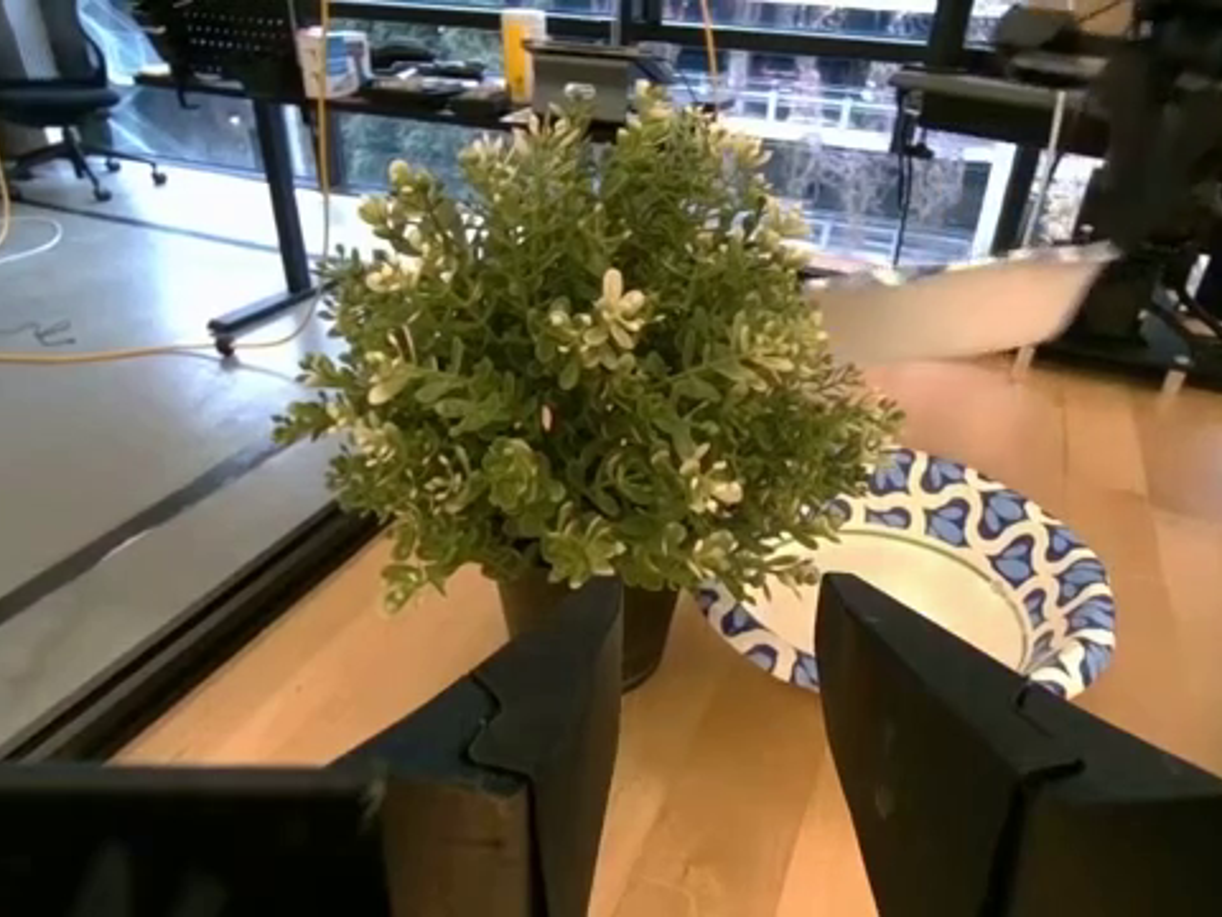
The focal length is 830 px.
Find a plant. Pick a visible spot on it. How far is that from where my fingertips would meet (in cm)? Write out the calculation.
Where the fingertips would meet: at (725, 610), depth ≈ 11.0 cm
Plant: at (579, 383), depth ≈ 23.2 cm
Ahead = object depth - fingertip depth = 23.2 - 11.0 = 12.2 cm
Right of the fingertips ≈ -3.0 cm
Down from the fingertips ≈ -4.2 cm
Distance = sqrt(ahead^2 + right^2 + down^2) = sqrt(12.2^2 + (-3.0)^2 + (-4.2)^2) = 13.2 cm
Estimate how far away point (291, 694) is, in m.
0.323
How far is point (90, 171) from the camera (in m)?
3.685
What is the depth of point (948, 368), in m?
0.636
